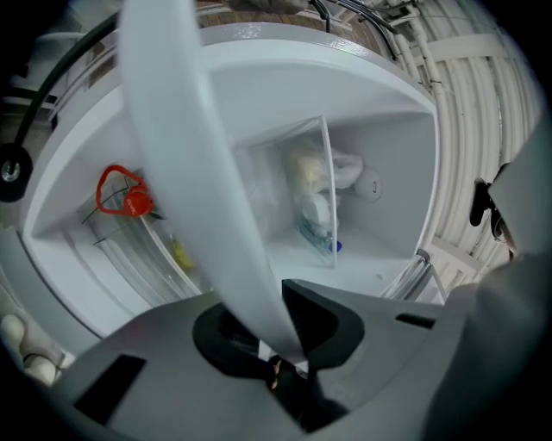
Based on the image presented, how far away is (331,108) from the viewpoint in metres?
0.183

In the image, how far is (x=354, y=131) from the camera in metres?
0.312

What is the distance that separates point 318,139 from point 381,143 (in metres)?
0.197

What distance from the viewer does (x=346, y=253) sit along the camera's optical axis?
39.7cm

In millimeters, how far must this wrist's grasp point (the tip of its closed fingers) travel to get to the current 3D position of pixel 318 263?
336

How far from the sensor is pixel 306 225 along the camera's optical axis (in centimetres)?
51.2

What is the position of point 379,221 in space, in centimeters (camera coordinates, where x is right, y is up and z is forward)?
(34.2, -1.1, 36.4)

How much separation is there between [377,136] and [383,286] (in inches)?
15.69

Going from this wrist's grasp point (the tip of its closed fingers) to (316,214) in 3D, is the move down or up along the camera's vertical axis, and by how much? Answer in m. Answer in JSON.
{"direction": "up", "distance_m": 0.065}

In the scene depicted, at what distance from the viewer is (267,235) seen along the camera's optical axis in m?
0.574

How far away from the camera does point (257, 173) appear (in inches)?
18.63

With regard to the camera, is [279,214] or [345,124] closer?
[345,124]

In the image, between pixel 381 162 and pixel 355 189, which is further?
pixel 355 189

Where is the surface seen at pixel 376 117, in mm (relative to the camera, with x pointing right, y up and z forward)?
(251, 252, 225)

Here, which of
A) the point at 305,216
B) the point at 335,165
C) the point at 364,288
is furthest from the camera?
the point at 305,216

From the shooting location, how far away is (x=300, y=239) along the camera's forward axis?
0.537m

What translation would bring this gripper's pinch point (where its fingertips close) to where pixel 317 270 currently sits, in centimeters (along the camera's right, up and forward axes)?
(12.4, -11.0, 26.8)

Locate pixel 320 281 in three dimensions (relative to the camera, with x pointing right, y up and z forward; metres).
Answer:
(0.130, -0.182, 0.343)

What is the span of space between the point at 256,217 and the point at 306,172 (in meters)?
0.269

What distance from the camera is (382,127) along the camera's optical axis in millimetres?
234

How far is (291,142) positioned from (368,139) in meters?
0.250

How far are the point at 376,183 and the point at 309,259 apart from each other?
32.4 centimetres

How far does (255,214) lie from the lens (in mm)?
527

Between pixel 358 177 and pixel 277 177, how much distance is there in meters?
0.290

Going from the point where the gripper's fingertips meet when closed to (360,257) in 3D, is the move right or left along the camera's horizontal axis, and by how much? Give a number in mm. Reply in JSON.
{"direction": "right", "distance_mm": 265}

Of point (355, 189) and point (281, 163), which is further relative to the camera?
point (281, 163)

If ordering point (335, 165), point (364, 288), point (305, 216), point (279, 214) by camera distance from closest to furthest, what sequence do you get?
point (364, 288) < point (335, 165) < point (305, 216) < point (279, 214)
